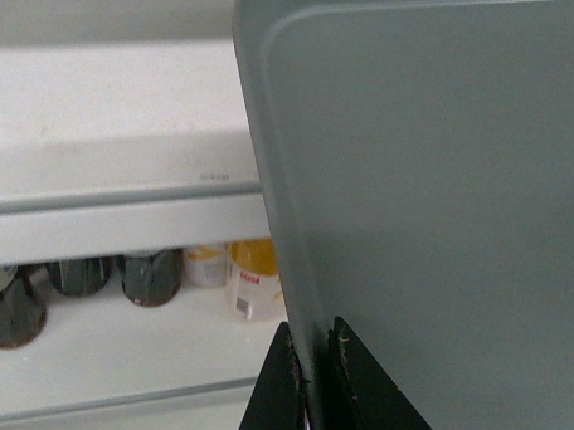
I want to know how far the yellow-topped bottle located at (254, 279) is from the camera. Give it in cm. Answer: 47.3 cm
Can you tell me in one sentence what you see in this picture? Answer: I see a large flat grey object with a raised rim at my black gripper, in front of white shelves holding several small containers.
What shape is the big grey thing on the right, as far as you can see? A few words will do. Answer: Flat with a rounded corner
The silver tray located at (455, 165) — depth? Give it in cm. Answer: 12.6 cm
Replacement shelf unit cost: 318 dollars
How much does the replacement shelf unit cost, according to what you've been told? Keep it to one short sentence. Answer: The replacement shelf unit costs 318 dollars.
Estimate the distance from the camera to the white shelf located at (40, 140). Give it in cm. Answer: 27.5 cm
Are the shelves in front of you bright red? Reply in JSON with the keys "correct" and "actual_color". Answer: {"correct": false, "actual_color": "white"}
